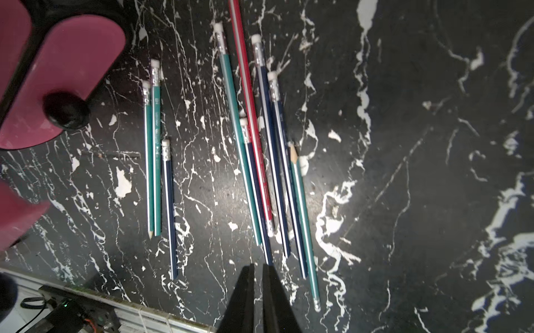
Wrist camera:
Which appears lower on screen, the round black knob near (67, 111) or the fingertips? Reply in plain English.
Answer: In the shot, the fingertips appear lower than the round black knob near (67, 111).
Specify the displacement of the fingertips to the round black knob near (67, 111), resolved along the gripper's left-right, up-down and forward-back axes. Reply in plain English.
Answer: The displacement from the fingertips to the round black knob near (67, 111) in the end-effector frame is 16.9 cm to the left, 5.7 cm up and 10.3 cm forward.
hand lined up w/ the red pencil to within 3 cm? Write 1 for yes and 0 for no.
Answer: 1
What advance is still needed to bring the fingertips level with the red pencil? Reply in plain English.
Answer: Projected onto the approach axis, the distance from the fingertips to the red pencil comes to 8.3 cm.
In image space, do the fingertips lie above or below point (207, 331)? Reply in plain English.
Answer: In the picture, the fingertips are above point (207, 331).
